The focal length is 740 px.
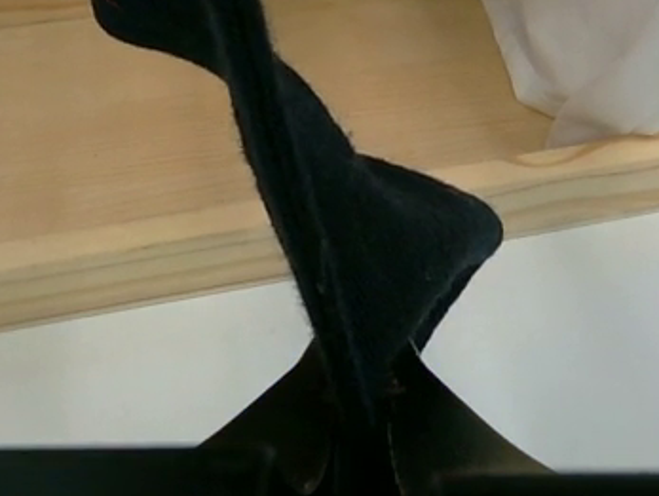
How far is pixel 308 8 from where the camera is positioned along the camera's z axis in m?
0.491

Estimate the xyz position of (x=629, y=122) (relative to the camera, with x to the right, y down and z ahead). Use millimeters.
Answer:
(147, -62, 355)

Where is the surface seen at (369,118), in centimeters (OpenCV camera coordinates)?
(2.4, -7.7, 43.9)

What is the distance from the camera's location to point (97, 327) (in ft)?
1.217

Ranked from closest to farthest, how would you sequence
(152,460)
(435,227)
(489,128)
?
(152,460) → (435,227) → (489,128)

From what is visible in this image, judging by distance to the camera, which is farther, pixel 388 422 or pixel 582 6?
pixel 582 6

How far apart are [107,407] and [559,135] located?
267 mm

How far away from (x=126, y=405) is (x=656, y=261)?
0.912ft

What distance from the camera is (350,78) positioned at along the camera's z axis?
0.457 meters

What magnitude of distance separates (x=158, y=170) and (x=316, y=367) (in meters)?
0.330

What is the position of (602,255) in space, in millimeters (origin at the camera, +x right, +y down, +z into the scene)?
(146, 4, 389)

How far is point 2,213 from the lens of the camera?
40.5cm

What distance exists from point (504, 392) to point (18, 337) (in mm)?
237

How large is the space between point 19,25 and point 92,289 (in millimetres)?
225

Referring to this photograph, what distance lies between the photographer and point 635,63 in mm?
325

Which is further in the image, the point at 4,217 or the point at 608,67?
the point at 4,217

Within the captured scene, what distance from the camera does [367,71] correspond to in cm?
46.0

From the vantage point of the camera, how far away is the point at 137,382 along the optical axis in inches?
13.99

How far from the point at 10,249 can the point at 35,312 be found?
41 mm

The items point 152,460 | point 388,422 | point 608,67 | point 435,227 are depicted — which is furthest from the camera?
point 608,67

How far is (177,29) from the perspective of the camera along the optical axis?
0.394 feet

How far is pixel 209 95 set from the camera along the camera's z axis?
450 mm
